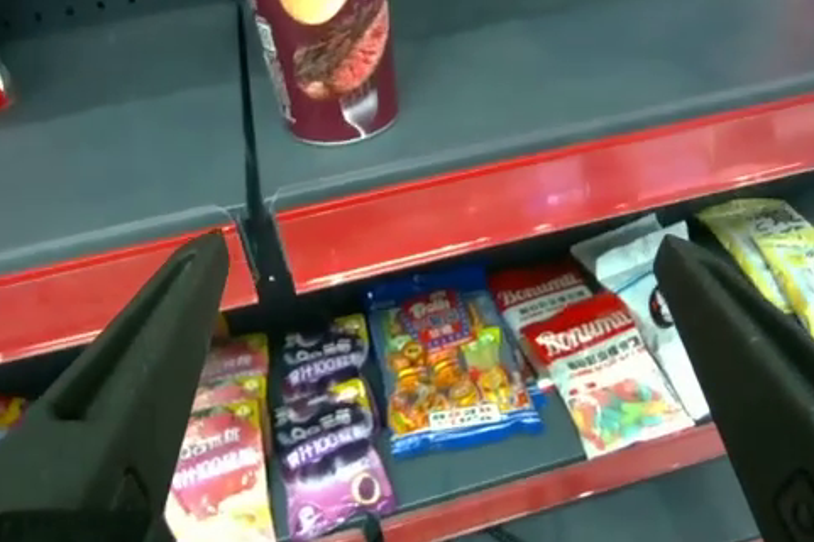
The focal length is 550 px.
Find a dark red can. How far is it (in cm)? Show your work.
Position in the image: (319, 38)
Edges: (263, 56), (393, 45)
Apparent span = sqrt((393 - 263)^2 + (56 - 45)^2) = 130 px
Physical span ≈ 6.4 cm
Distance from the camera = focal length * physical span / apparent span = 550 * 6.4 / 130 = 27.1 cm
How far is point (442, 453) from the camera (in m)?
0.596
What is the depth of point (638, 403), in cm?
60.9
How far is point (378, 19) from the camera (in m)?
0.258
